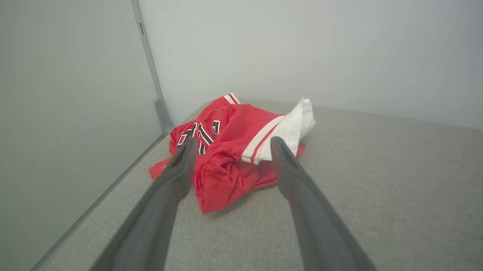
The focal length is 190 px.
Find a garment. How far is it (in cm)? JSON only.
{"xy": [234, 128], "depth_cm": 23.2}
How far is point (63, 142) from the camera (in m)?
0.455
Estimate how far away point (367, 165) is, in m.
0.254
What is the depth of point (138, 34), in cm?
62.8
